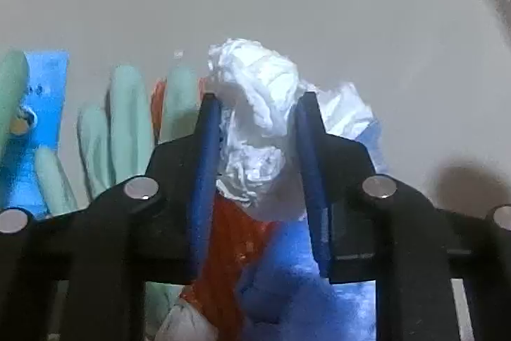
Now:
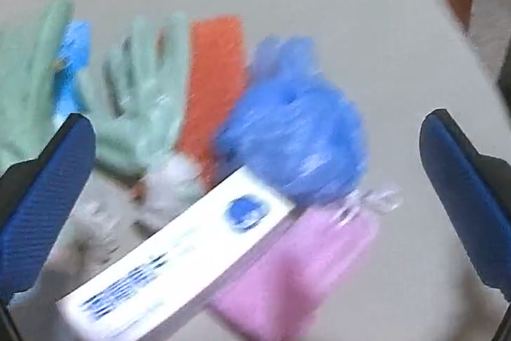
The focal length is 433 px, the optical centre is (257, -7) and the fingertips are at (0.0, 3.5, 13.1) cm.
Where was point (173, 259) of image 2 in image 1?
out of view
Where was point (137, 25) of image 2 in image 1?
[124, 82]
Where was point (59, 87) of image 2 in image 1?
[17, 160]
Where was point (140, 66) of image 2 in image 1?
[128, 155]
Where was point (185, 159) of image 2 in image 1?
[196, 314]
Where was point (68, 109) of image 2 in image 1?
[28, 198]
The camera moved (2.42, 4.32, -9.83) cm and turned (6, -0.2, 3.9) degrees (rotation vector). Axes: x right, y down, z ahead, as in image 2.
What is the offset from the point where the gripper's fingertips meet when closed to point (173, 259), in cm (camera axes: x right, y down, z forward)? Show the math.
Match in image 1: out of view, so can't triangulate
Depth ≈ 14.2 cm
Right of the camera ≈ -3.3 cm
Down from the camera ≈ 10.2 cm
Offset = (right, down, depth) − fingertips = (-3.3, 10.2, 14.2) − (0.0, 3.5, 13.1) = (-3.3, 6.7, 1.1) cm
Would closing now pinch that exact spot? no
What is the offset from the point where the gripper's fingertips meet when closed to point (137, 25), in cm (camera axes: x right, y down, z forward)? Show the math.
Match in image 1: (124, 82)
Lens distortion: small
Corrected for the turn = (124, 82) rotated by (-6, 0.2, -3.9) degrees = (130, 139)
Parallax in y = 139 − 25 = 114 px
Pixels from centre = 139 − (-7) = 146 px
Depth = (focal length × move down − pixels from centre × move ahead) / parallax = (433 × 4.32 − 146 × (-9.83)) / 114 = (1870.56 − (-1435.18)) / 114 = 3305.74 / 114 = 29.0 cm
Right of the camera ≈ -8.3 cm
Down from the camera ≈ 2.1 cm
Offset = (right, down, depth) − fingertips = (-8.3, 2.1, 29.0) − (0.0, 3.5, 13.1) = (-8.3, -1.4, 15.9) cm
Would closing now pinch that exact spot? no
